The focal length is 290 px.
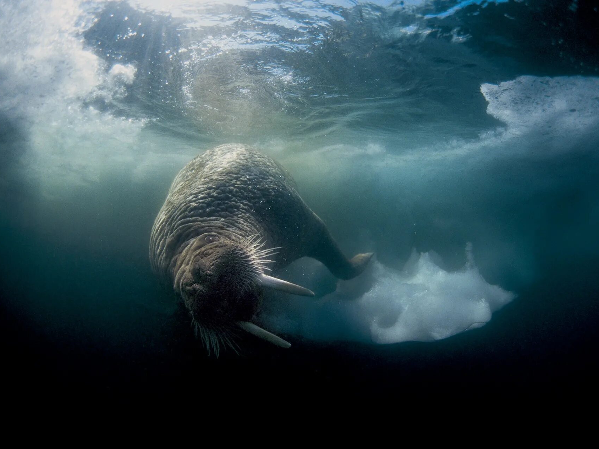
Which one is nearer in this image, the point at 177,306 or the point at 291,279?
the point at 177,306

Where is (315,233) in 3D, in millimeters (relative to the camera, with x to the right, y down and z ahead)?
(327, 186, 5718)

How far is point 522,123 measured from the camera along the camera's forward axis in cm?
1153

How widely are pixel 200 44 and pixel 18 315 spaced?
13.1 metres

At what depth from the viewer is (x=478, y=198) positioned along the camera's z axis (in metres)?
16.6

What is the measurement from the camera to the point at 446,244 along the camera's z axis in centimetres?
1259

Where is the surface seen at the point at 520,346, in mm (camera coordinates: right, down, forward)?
(6634, 3647, 8339)

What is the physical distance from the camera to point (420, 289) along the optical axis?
10212 millimetres

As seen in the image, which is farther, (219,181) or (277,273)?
(277,273)

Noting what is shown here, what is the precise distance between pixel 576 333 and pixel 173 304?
42.2 ft

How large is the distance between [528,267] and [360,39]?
47.2 feet

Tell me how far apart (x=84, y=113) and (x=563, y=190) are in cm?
3067

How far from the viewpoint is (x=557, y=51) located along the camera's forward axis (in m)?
6.85

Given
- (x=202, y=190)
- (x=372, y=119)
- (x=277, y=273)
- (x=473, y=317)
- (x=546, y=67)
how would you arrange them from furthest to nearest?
(x=372, y=119)
(x=473, y=317)
(x=546, y=67)
(x=277, y=273)
(x=202, y=190)

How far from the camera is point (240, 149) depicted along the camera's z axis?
5723mm

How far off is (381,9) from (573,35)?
463 cm

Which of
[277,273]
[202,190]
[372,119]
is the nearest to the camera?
[202,190]

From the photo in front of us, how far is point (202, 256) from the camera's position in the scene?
305 centimetres

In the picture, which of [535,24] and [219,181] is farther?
[535,24]

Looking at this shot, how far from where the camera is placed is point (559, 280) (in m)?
13.9

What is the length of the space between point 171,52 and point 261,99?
11.1ft

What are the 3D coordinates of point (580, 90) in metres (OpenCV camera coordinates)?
(8.71, -4.17, 8.56)

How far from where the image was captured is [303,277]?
9040mm
